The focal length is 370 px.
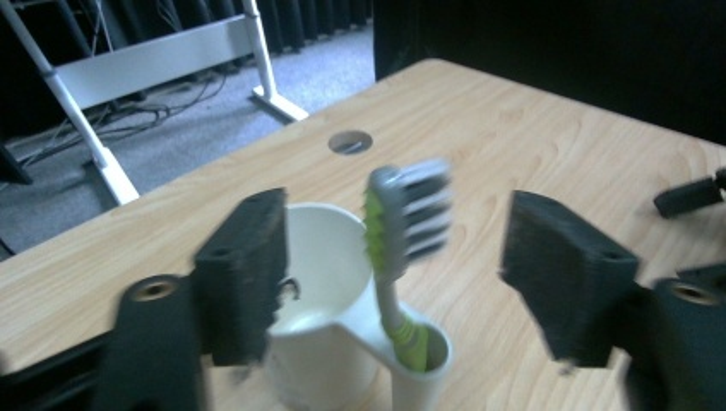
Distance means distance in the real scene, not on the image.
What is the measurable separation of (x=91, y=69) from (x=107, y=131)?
427mm

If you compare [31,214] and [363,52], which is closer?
[31,214]

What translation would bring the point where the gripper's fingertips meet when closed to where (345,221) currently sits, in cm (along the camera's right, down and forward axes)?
(-1.9, 0.2, 8.0)

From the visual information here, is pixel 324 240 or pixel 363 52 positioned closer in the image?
pixel 324 240

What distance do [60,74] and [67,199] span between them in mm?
414

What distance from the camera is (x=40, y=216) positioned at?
1214 mm

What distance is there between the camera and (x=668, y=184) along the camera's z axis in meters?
0.336

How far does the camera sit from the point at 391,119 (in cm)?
44.5

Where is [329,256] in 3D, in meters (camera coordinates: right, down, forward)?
(-0.018, 0.029, 0.212)

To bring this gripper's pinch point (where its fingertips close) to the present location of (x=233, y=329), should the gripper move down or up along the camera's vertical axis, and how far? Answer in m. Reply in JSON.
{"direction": "down", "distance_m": 0.017}

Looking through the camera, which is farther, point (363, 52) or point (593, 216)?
point (363, 52)

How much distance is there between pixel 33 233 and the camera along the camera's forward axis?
115.5 cm

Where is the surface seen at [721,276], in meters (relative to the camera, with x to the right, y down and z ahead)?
(0.222, 0.044, 0.227)

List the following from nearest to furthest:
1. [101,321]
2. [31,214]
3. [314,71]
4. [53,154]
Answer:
[101,321] < [31,214] < [53,154] < [314,71]

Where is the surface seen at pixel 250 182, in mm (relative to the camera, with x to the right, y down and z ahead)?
(-110, -23, 369)

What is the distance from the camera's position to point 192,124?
1588 millimetres

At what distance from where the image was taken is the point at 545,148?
1.261ft

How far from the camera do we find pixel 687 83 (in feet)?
2.695

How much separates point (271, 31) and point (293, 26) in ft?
0.427

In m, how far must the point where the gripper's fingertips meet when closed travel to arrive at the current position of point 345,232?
0.086

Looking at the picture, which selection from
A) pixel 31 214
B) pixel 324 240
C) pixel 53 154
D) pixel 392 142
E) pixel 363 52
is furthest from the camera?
pixel 363 52

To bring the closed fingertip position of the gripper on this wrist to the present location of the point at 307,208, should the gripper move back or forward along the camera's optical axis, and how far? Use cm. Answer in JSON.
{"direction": "forward", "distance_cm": 8.4}

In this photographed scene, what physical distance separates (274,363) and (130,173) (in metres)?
1.437

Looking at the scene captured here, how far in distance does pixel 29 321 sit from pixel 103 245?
0.237 ft

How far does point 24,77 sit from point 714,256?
6.422 feet

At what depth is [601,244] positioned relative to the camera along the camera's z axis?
0.235ft

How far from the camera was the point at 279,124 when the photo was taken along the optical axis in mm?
1535
